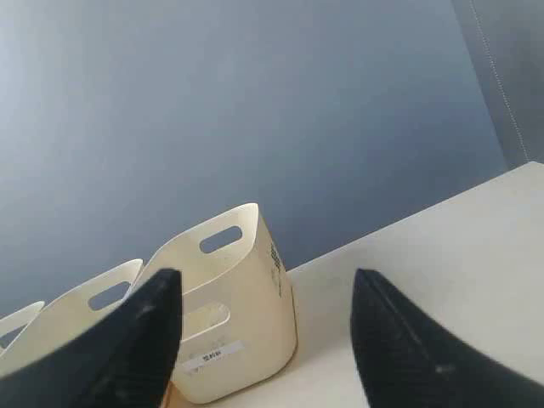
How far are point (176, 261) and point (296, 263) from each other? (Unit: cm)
My estimate is 43.6 cm.

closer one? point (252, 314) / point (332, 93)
The nearer one is point (252, 314).

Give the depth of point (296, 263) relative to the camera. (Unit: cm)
103.3 cm, roughly.

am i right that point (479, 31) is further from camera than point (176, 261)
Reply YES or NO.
YES.

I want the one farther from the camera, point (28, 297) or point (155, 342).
Point (28, 297), by depth.

